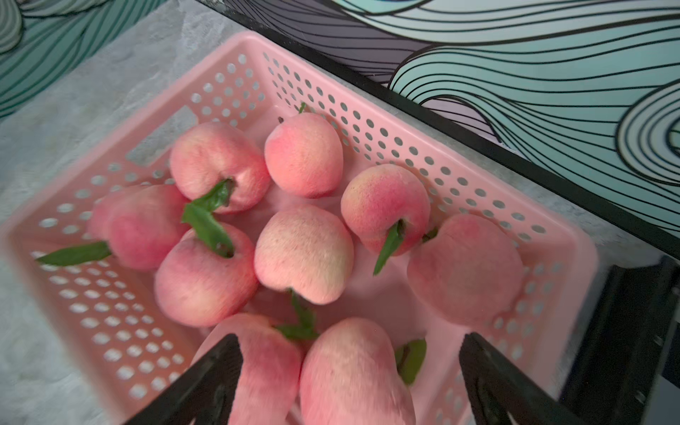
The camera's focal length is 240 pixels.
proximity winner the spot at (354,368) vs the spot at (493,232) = spot at (354,368)
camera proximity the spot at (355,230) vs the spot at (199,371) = spot at (199,371)
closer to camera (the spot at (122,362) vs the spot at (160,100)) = spot at (122,362)
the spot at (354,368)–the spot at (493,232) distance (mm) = 133
